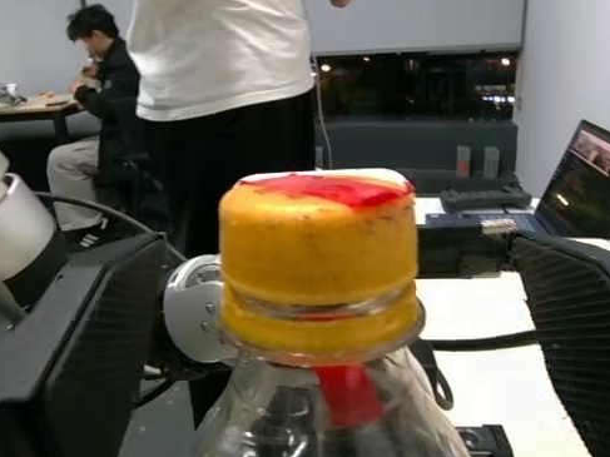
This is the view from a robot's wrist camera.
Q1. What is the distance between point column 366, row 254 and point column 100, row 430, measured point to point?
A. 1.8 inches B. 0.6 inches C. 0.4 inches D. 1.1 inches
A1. A

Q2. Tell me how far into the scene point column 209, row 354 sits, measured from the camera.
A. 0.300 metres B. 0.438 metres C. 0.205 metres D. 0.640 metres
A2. A

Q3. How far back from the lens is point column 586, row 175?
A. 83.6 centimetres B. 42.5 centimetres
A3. A

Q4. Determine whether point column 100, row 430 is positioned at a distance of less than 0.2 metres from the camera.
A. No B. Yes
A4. B

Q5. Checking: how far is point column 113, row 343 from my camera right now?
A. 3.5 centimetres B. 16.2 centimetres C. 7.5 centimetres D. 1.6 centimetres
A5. C

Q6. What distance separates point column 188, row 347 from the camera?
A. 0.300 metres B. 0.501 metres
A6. A

